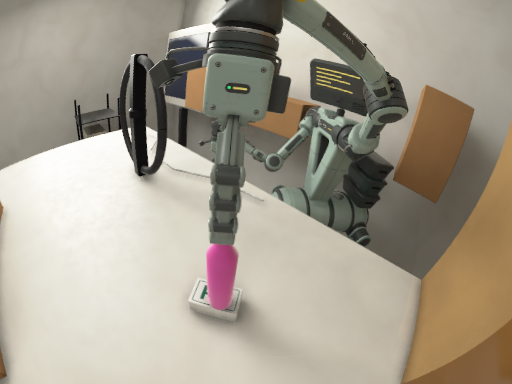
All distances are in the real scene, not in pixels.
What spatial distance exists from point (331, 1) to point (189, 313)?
1785 mm

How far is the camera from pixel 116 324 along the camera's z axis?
30.1 cm

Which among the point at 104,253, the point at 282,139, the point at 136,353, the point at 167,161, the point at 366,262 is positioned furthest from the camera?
the point at 282,139

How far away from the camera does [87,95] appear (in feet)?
4.964

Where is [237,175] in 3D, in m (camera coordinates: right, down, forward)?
(-0.013, -0.011, 0.145)

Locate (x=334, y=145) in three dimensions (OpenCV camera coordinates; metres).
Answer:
(0.308, -0.182, 0.769)

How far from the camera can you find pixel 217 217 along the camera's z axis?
169mm

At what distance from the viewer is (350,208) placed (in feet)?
3.316

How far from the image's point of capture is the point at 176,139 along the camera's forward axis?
2.645 meters

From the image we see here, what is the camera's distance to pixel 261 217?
0.690 meters

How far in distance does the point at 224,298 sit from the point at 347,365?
30.0 centimetres

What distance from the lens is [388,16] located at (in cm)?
77.9

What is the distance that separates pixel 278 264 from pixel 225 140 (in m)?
0.448

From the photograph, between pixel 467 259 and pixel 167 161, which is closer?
pixel 467 259

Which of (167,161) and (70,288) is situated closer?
(70,288)

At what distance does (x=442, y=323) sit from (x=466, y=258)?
0.165 m

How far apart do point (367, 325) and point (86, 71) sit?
2696 millimetres

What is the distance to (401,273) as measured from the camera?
531 mm

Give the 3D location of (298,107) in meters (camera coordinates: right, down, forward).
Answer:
(0.225, -0.448, 1.034)

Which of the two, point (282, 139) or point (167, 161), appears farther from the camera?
point (282, 139)

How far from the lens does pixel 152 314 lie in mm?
348

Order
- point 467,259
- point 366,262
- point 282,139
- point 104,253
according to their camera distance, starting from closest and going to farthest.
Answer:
point 467,259 < point 104,253 < point 366,262 < point 282,139

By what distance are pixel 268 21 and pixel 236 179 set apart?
13.0 cm
